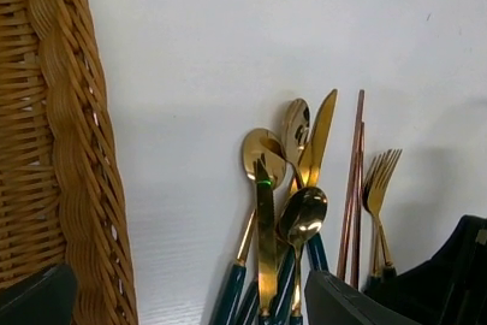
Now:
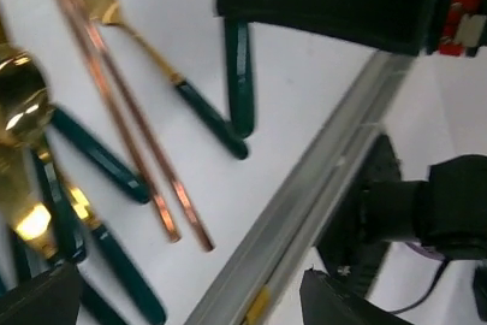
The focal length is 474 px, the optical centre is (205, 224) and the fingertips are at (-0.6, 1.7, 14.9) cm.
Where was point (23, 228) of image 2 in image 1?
[262, 289]
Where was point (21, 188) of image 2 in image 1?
[275, 266]
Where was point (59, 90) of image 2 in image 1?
[324, 227]
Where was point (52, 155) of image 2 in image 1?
[300, 259]
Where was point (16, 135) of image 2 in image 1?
[290, 237]
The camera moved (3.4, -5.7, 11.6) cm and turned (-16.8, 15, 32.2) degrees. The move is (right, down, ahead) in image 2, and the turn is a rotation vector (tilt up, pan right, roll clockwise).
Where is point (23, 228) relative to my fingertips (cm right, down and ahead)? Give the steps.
Match in image 1: (262, 289)
Lens distortion: small
Without the rotation = (262, 289) rotated by (16.8, -15, -32.2) degrees = (130, 149)
Disparity in x = 130 - 23 = 107 px
Pixels from centre = 130 - 205 = -75 px
Depth = (focal length * move right - pixels from centre * move ahead) / disparity = (474 * 3.4 - (-75) * 11.6) / 107 = (1611.6 - (-870)) / 107 = 2481.6 / 107 = 23.2 cm
Right of the camera = (x - centre x) * depth / focal length = (23 - 205) * 23.2 / 474 = -8.9 cm
Down from the camera = (y - centre y) * depth / focal length = (228 - 224) * 23.2 / 474 = 0.2 cm
From the fingertips = (right, down, depth) - fingertips = (-8.9, 0.2, 23.2) - (-0.6, 1.7, 14.9) = (-8.3, -1.5, 8.3) cm
Between the fingers? no
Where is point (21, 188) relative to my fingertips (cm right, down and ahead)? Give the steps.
Match in image 1: (275, 266)
Lens distortion: small
Without the rotation = (275, 266) rotated by (16.8, -15, -32.2) degrees = (129, 122)
Disparity in x = 129 - 21 = 108 px
Pixels from centre = 129 - 205 = -76 px
Depth = (focal length * move right - pixels from centre * move ahead) / disparity = (474 * 3.4 - (-76) * 11.6) / 108 = (1611.6 - (-881.6)) / 108 = 2493.2 / 108 = 23.1 cm
Right of the camera = (x - centre x) * depth / focal length = (21 - 205) * 23.1 / 474 = -9.0 cm
Down from the camera = (y - centre y) * depth / focal length = (188 - 224) * 23.1 / 474 = -1.8 cm
From the fingertips = (right, down, depth) - fingertips = (-9.0, -1.8, 23.1) - (-0.6, 1.7, 14.9) = (-8.4, -3.5, 8.2) cm
Between the fingers? no
